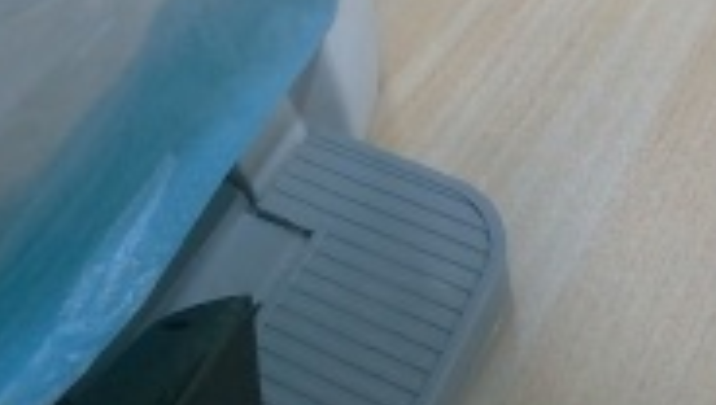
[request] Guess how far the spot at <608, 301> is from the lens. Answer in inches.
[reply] approx. 4.8 in
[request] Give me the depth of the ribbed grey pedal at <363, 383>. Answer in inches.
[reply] approx. 4.4 in
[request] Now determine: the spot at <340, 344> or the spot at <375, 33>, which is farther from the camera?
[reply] the spot at <375, 33>
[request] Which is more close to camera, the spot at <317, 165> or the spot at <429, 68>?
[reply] the spot at <317, 165>
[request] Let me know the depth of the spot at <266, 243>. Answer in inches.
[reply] approx. 4.9 in
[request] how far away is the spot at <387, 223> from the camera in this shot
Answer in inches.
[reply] approx. 4.9 in
